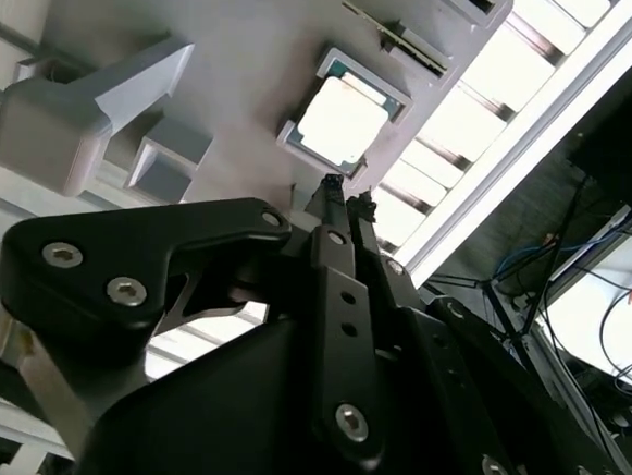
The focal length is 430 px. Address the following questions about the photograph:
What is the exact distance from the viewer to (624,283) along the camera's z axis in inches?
48.49

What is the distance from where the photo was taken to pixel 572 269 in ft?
3.972

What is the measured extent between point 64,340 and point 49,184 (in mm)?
91

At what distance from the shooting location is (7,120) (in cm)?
12.7

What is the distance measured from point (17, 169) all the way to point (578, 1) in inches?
11.24

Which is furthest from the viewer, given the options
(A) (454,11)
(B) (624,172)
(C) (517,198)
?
(C) (517,198)

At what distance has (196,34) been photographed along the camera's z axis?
0.795 ft

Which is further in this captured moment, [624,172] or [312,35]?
[624,172]

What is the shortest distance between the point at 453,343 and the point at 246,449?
5.4 cm

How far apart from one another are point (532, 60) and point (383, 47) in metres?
0.091

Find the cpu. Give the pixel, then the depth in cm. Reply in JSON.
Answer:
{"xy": [343, 119], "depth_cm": 25.3}

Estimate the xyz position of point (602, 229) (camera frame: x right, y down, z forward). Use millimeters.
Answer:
(661, -19, 1005)

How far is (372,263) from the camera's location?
5.00 inches

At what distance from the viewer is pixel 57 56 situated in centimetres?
24.6

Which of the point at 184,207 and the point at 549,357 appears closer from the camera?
the point at 184,207

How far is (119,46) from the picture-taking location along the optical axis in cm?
24.5

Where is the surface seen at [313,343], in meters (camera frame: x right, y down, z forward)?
(0.000, 0.019, 0.078)

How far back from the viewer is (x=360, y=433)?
63 mm
